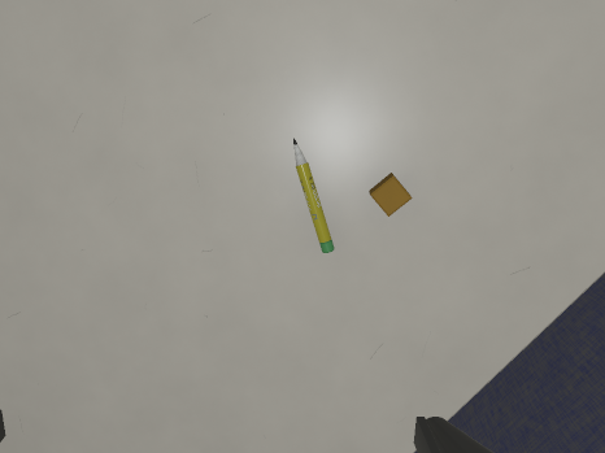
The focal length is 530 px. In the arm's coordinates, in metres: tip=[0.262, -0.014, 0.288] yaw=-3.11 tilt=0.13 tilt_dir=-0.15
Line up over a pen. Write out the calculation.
Pen: pixel (313, 200)
Spot straight below the gripper: (308, 194)
Offset right in the image ≈ 0.004 m
Offset up in the image ≈ -0.004 m
Image right, in the arm's axes = (cos(yaw), sin(yaw)) = (cos(-3.11), sin(-3.11)) = (-1.000, -0.032)
Image up, in the arm's axes = (-sin(yaw), cos(yaw)) = (0.032, -1.000)
Move = offset right × image right + offset up × image up = 0.004 × (-1.000, -0.032) + (-0.004) × (0.032, -1.000) = (-0.004, 0.004) m
Goal = tip + move = (0.262, -0.014) + (-0.004, 0.004) = (0.258, -0.010) m
Length of the move = √((-0.004)² + 0.004²) = 0.006 m
Lined up before the move (within 0.02 m)? 0.006 < 0.02, so yes
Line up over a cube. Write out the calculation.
Cube: pixel (390, 195)
Spot straight below the gripper: (308, 194)
Offset right in the image ≈ 0.058 m
Offset up in the image ≈ 0.003 m
Image right, in the arm's axes = (cos(yaw), sin(yaw)) = (cos(-3.11), sin(-3.11)) = (-1.000, -0.032)
Image up, in the arm's axes = (-sin(yaw), cos(yaw)) = (0.032, -1.000)
Move = offset right × image right + offset up × image up = 0.058 × (-1.000, -0.032) + 0.003 × (0.032, -1.000) = (-0.058, -0.005) m
Goal = tip + move = (0.262, -0.014) + (-0.058, -0.005) = (0.204, -0.019) m
Length of the move = √((-0.058)² + (-0.005)²) = 0.058 m
Lined up before the move (within 0.02 m)? 0.058 ≥ 0.02, so no
